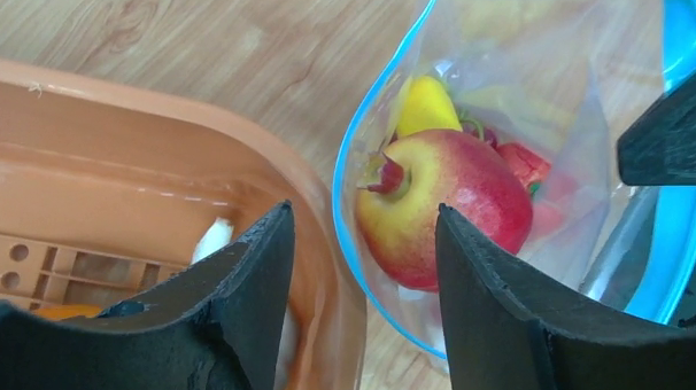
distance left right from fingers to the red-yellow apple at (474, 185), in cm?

Around 4.1cm right.

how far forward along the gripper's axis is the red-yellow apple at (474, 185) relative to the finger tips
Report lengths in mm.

Estimated 30mm.

